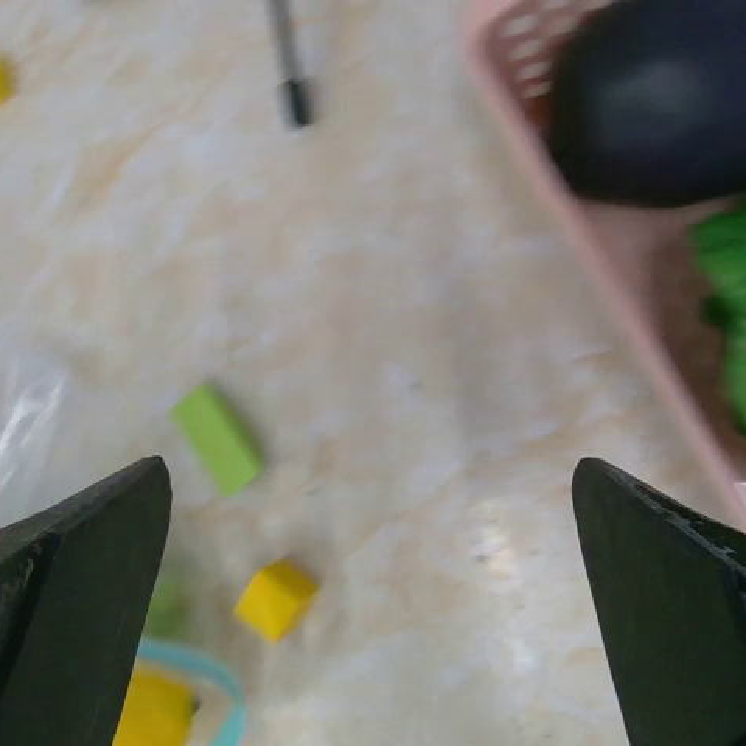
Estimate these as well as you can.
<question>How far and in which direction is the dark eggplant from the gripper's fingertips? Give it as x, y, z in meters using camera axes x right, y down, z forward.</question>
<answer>(0.117, -0.111, 0.064)</answer>
